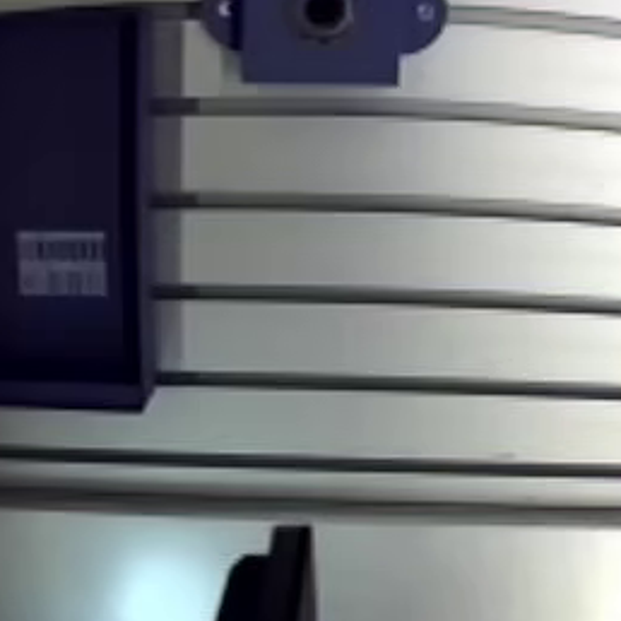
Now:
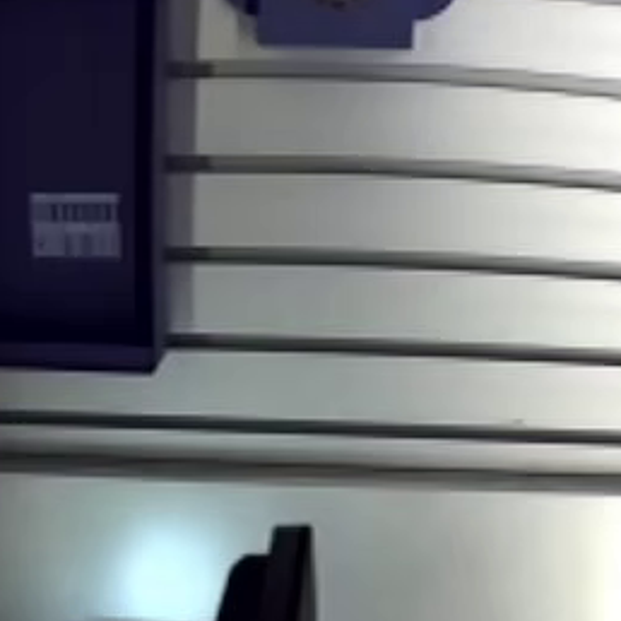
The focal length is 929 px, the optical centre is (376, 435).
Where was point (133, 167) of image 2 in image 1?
[118, 205]
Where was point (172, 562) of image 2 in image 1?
[165, 594]
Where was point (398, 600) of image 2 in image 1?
out of view
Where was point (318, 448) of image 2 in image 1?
[310, 484]
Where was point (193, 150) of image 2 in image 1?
[180, 186]
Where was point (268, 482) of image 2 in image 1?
[260, 516]
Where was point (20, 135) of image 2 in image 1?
[6, 173]
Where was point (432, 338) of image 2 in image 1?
[422, 374]
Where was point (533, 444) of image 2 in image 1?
[525, 477]
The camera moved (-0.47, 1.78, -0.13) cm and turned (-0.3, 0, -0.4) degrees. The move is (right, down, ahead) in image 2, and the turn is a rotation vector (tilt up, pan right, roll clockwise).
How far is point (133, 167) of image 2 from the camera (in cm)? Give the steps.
Same point in image 1: (118, 205)
Lens distortion: too large to triangulate
Depth by eye ≈ 45.7 cm
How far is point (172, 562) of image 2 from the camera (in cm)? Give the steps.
Same point in image 1: (165, 594)
Lens distortion: too large to triangulate
Depth by eye ≈ 55.6 cm
